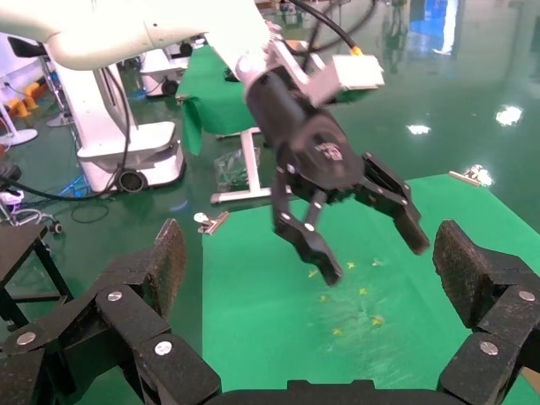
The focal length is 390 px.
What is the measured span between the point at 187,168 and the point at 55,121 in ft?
6.38

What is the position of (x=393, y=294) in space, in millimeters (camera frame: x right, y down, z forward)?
(196, 144, 599)

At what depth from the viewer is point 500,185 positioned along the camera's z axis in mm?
1601

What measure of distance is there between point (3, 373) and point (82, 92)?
245.8cm

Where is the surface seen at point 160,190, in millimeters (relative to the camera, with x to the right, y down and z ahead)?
(-704, -76, 2515)

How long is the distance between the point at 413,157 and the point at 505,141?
488 mm

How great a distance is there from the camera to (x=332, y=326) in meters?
0.56

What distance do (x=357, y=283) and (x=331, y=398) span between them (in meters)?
0.58

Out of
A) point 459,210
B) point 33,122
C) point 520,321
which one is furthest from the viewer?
point 33,122

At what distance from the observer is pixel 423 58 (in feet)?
9.62

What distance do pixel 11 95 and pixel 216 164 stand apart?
2.95 m

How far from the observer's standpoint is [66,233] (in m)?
2.18

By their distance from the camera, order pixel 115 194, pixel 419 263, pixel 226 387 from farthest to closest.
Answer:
pixel 115 194 > pixel 419 263 > pixel 226 387

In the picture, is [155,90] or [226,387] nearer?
[226,387]

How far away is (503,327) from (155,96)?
4.72m

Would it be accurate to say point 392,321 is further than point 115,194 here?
No

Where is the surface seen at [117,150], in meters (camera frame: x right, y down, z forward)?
(-0.936, -0.317, 2.398)

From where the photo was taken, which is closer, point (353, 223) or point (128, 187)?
point (353, 223)

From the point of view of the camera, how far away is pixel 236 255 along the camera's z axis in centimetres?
72.4

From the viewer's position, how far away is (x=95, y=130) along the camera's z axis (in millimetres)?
2369

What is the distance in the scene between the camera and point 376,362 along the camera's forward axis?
503 mm

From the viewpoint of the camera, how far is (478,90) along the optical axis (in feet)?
7.89

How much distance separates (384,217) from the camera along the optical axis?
76.9cm
